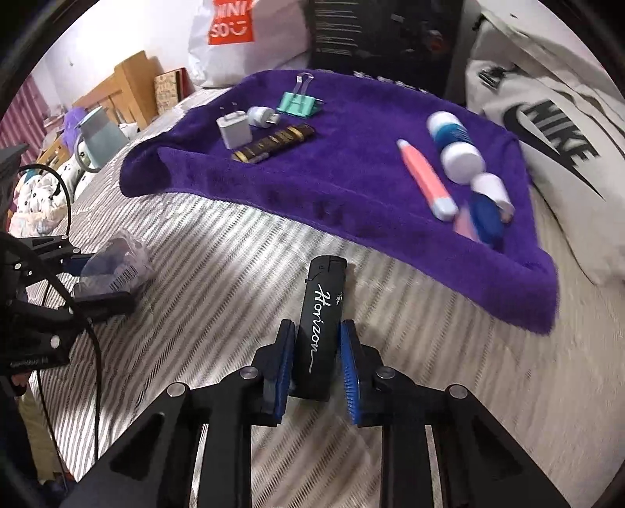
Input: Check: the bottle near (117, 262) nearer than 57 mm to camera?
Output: no
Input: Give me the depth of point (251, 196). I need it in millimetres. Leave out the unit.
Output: 157
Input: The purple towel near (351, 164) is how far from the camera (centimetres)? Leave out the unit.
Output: 18.4
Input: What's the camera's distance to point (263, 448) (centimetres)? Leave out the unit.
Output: 9.7
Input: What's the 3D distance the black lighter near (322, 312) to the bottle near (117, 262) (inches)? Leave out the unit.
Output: 5.5
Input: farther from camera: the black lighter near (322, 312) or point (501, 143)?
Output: point (501, 143)
